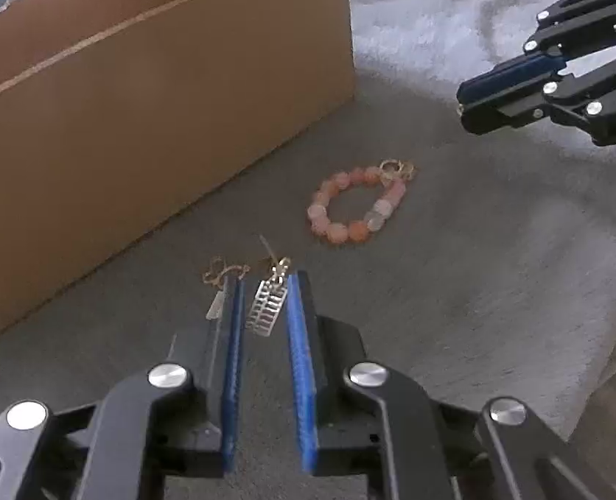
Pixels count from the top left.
please estimate depth for point (407, 388)
Answer in centimetres.
Answer: 8.1
Check whether the camera can see an open cardboard box.
Answer: yes
